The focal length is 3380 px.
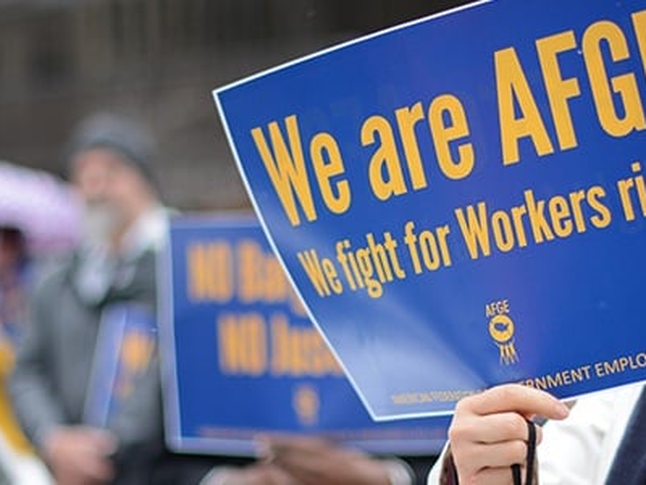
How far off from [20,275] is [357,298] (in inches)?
375

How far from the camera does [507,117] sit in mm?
3628

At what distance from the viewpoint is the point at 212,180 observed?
88.3ft

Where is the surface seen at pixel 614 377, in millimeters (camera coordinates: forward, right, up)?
(3587, 310, -143)

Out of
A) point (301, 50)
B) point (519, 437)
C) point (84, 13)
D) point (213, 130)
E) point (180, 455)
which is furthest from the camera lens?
point (84, 13)

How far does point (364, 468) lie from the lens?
7.61m

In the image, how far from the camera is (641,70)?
345 cm

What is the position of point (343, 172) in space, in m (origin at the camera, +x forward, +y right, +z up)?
(3.88, 0.02, 0.08)

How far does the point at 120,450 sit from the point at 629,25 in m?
6.15

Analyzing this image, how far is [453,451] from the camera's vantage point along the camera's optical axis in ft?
12.3

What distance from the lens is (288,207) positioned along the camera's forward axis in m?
4.02

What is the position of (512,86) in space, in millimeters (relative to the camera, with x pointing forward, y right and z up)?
(3609, 203, 166)

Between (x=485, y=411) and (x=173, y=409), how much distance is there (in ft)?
16.1

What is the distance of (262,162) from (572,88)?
0.59 meters

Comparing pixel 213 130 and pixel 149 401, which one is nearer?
pixel 149 401

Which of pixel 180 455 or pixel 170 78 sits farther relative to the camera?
pixel 170 78

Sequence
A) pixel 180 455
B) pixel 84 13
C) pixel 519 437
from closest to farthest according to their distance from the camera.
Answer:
1. pixel 519 437
2. pixel 180 455
3. pixel 84 13

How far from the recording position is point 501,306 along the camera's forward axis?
3710 mm

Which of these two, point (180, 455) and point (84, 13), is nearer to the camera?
point (180, 455)

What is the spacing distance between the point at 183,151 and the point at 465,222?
78.3 feet

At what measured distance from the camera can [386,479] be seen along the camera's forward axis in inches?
298

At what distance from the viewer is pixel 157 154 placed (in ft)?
94.5

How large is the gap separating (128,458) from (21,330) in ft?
9.48
